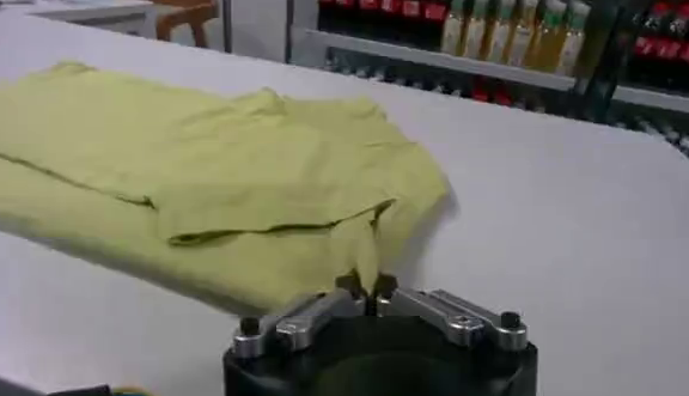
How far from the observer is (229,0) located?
1.99 m

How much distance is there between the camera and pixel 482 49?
1.25m

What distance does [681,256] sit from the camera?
0.31 m

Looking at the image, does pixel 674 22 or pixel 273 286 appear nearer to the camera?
pixel 273 286

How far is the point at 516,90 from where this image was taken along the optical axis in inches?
55.74

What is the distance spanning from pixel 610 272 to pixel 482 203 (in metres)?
0.11

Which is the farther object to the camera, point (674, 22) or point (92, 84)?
point (674, 22)

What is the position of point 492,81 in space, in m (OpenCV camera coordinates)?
(0.544, -0.425, 1.434)

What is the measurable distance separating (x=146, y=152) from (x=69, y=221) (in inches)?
4.39

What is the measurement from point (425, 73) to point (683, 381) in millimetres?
1448

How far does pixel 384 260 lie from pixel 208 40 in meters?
2.20

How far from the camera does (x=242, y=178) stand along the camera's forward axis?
34.2 cm

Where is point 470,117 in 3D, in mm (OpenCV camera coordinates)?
(179, -113, 556)

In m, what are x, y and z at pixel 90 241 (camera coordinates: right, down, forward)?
(-0.164, 0.028, 0.259)

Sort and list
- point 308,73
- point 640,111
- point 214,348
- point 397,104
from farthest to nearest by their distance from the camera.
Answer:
1. point 640,111
2. point 308,73
3. point 397,104
4. point 214,348

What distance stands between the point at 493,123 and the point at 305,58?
64.51 inches

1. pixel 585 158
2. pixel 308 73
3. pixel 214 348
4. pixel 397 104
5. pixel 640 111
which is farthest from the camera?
pixel 640 111

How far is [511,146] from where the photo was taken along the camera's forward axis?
0.48 m

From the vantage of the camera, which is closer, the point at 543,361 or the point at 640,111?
the point at 543,361

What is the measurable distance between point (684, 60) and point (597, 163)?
100.0cm

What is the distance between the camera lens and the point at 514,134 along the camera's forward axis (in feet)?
1.70

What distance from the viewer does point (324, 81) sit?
624 mm

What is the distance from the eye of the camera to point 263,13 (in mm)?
1976
